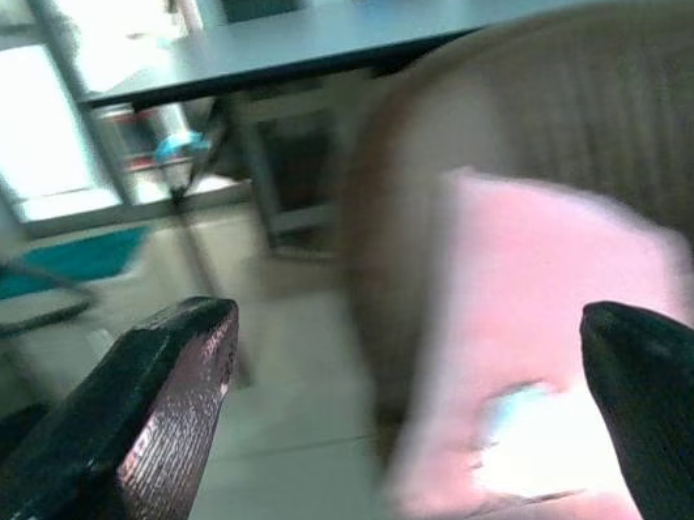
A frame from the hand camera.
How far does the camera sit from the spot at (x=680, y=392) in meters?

0.071 meters

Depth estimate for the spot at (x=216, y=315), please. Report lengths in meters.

0.091 meters

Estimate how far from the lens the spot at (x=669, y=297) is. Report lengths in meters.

0.518 meters

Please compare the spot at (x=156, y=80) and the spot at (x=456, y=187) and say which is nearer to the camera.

the spot at (x=456, y=187)

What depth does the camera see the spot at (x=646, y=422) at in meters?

0.079 meters

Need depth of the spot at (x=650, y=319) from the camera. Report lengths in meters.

0.086 meters

